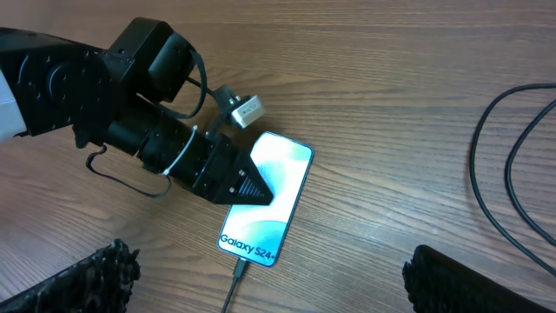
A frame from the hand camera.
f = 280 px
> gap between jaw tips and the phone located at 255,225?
About 27.1 cm
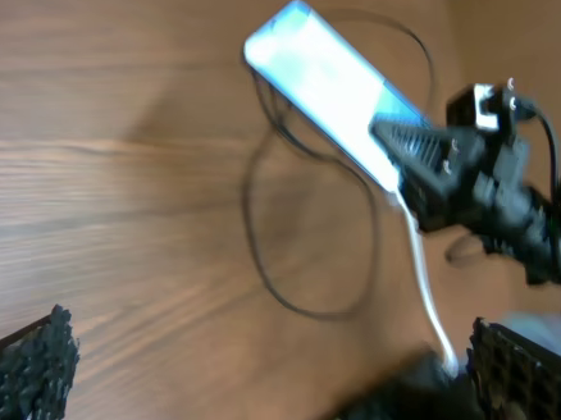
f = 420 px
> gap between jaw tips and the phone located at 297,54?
About 28.2 cm
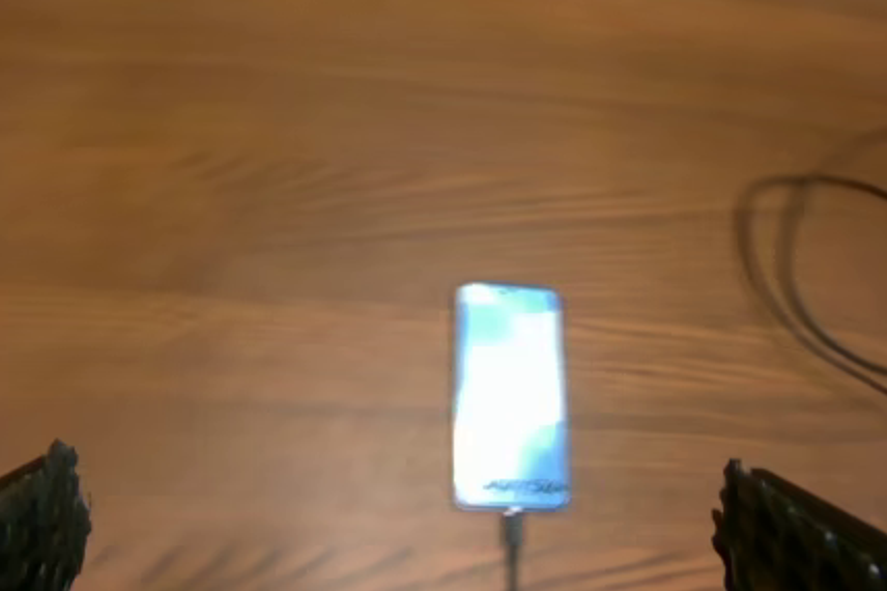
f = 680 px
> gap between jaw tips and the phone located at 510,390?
About 39.2 cm
